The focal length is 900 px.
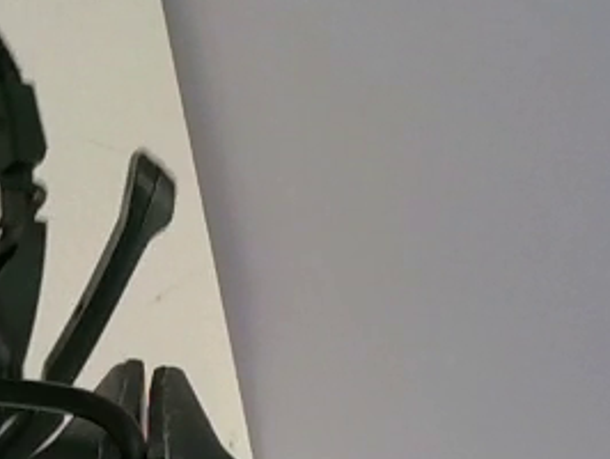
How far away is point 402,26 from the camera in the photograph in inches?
23.01

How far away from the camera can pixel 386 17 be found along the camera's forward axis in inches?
23.17

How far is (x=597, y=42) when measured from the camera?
527mm

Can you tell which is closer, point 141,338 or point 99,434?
point 99,434

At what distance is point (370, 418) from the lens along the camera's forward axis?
2.125 feet

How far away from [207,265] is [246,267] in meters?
0.030

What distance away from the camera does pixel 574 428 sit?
57.2cm

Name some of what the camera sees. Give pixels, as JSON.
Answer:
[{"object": "boom mic", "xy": [111, 258]}]

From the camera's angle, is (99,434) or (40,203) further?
(40,203)

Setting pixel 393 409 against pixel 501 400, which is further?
pixel 393 409

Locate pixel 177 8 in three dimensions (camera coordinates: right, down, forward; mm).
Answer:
(-96, -164, 672)

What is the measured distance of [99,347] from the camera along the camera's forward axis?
0.576m

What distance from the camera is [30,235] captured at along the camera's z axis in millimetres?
260

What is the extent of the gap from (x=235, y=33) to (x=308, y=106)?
0.079 meters

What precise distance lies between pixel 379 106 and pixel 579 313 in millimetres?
179

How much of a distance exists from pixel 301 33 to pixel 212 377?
10.06 inches

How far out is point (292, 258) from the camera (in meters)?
0.659

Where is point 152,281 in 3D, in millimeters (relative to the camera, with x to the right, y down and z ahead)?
(-108, 36, 624)
